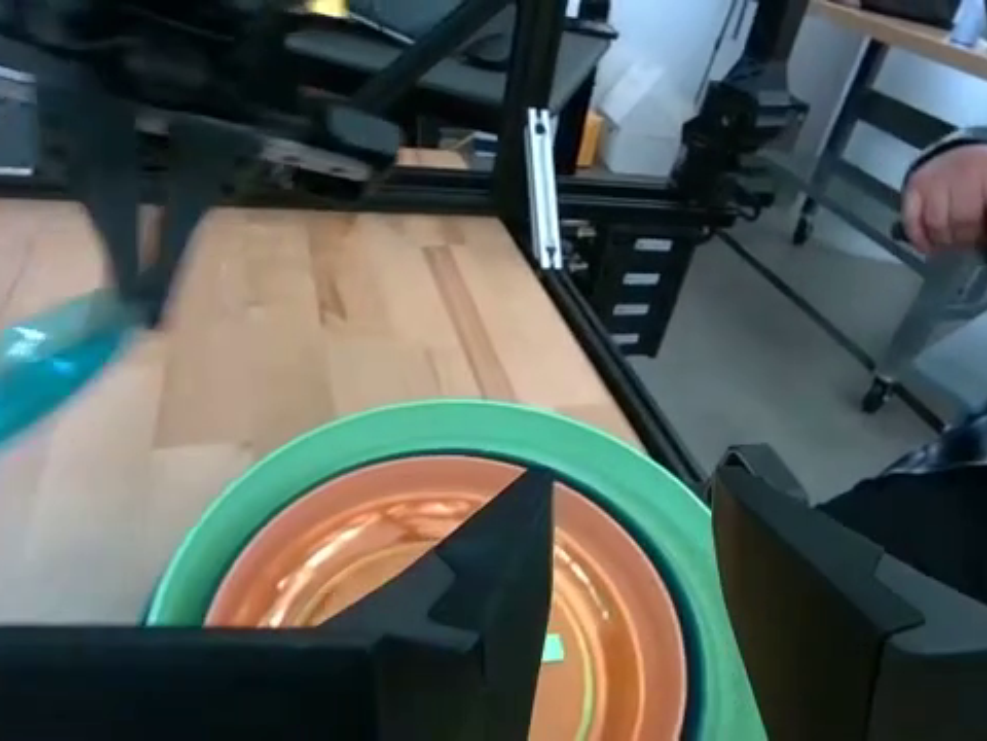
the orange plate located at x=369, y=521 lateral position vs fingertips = 9.9 cm to the left
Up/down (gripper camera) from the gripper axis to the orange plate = down
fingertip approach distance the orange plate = 15.8 cm
